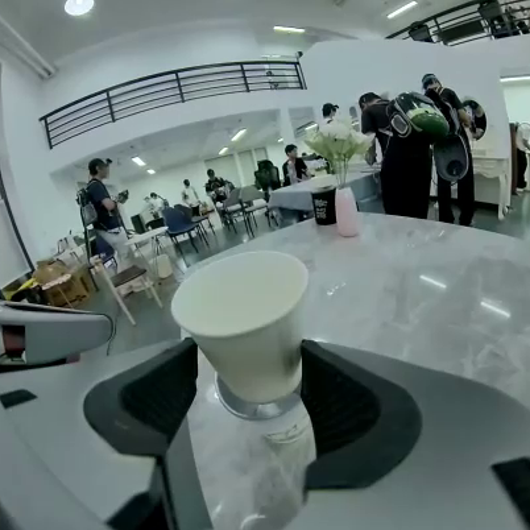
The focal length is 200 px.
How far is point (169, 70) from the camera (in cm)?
324.2
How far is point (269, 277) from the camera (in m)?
0.10
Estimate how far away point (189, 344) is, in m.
0.09
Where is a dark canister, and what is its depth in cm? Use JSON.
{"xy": [323, 207], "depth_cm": 60.4}
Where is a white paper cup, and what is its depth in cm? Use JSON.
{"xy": [241, 317], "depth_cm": 7.7}
